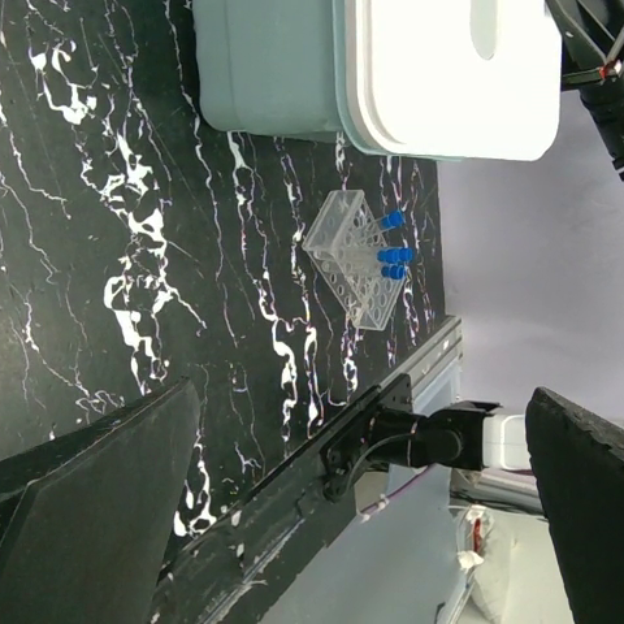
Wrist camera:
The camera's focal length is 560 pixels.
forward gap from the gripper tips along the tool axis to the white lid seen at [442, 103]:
24 cm.
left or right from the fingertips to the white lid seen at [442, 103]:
Right.
